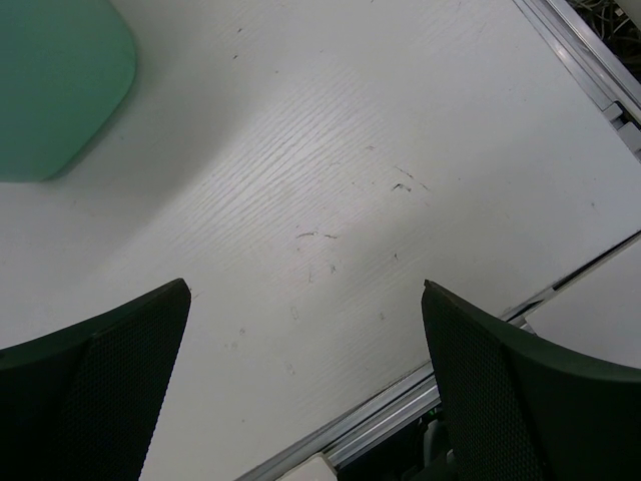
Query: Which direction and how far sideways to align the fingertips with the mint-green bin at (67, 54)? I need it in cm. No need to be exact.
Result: left 17
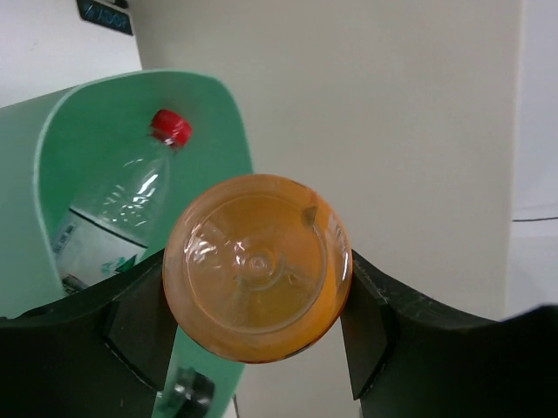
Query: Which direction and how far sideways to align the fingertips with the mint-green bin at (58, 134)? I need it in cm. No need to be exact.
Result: left 13
